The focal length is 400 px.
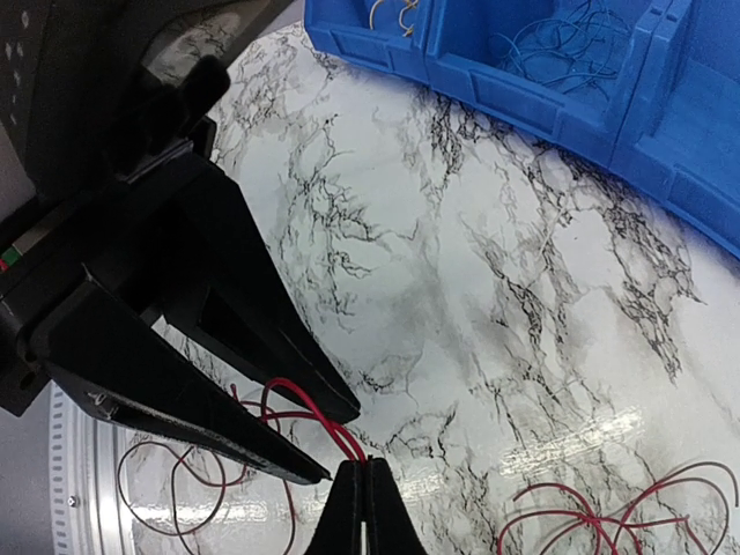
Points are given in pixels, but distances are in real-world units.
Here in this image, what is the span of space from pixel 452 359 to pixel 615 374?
0.320ft

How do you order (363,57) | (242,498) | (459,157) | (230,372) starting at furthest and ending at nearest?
(363,57) → (459,157) → (230,372) → (242,498)

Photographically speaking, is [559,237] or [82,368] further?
[559,237]

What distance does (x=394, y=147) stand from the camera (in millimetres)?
308

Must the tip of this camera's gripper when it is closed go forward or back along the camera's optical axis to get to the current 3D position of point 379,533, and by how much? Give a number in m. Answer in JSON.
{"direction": "back", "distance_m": 0.032}

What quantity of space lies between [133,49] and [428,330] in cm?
21.5

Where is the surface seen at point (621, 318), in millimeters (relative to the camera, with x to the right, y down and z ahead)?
(155, 26, 201)

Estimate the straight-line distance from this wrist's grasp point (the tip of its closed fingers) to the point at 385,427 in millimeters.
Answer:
129

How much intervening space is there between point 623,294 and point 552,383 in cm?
7.3

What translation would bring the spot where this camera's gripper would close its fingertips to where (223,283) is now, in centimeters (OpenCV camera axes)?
(-3.8, -4.9, 1.0)

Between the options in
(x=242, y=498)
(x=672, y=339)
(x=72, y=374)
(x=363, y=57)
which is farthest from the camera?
(x=363, y=57)

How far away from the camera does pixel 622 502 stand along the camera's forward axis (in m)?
0.157

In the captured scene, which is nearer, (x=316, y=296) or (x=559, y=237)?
(x=559, y=237)

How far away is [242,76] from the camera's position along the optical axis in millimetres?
442

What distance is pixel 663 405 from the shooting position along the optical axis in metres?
0.172

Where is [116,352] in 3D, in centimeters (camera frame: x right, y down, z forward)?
(-5.2, 1.7, 7.3)

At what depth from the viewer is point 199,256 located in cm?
10.2

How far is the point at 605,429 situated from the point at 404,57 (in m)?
0.296

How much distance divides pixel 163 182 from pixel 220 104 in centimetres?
39.0

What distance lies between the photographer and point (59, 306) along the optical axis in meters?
0.068

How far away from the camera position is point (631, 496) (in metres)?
0.157

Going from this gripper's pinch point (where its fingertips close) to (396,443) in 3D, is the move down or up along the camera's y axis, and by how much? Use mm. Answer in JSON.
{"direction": "down", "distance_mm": 43}

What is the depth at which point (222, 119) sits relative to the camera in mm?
408

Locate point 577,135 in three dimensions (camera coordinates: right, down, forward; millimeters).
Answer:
(138, -88, 218)

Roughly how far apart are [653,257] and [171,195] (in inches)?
10.39

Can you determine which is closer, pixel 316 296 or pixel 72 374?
pixel 72 374

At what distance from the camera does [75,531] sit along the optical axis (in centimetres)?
23.9
